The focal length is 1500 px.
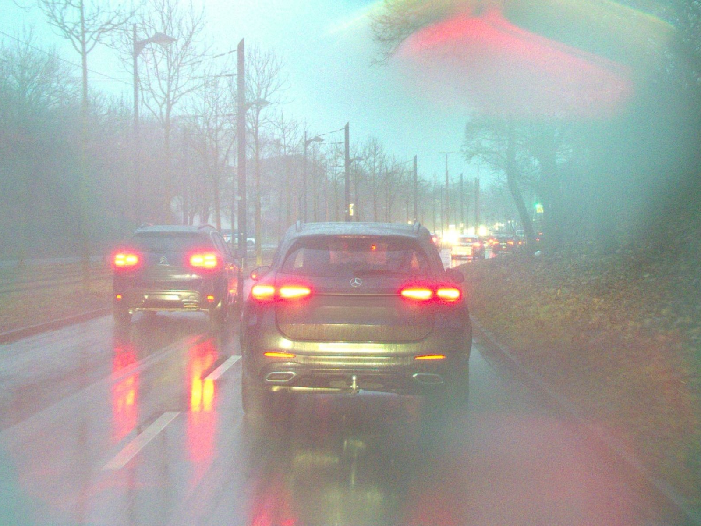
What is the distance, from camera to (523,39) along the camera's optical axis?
2752 cm

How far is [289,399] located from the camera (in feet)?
36.8

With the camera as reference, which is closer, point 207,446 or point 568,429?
point 207,446

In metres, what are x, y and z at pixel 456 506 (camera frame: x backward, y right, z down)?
(-11.10, 0.79, 1.79)

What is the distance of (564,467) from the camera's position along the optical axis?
1114cm

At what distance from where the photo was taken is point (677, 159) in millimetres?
32719

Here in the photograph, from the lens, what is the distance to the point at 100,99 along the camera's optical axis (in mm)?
30947

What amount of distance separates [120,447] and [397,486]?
6.84 ft

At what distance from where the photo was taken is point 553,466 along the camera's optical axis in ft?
36.6

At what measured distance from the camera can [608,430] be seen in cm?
1108

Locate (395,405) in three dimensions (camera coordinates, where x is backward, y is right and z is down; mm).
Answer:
(-11273, 339, 1065)

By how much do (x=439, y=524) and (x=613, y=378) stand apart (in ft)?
9.95

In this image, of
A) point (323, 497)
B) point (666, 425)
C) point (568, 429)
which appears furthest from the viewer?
point (568, 429)

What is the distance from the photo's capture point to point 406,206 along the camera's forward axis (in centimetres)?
1127

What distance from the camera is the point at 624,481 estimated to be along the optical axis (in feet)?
30.8

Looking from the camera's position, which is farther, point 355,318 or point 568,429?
point 568,429

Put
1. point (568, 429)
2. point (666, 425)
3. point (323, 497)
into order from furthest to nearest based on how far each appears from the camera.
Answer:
point (568, 429), point (323, 497), point (666, 425)

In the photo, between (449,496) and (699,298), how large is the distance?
739cm

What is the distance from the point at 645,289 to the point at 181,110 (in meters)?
22.4

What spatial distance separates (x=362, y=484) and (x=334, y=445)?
36 centimetres

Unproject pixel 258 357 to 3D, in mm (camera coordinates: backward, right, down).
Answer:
(-11280, -691, 704)

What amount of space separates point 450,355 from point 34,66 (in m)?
52.6

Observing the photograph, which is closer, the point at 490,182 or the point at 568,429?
the point at 490,182
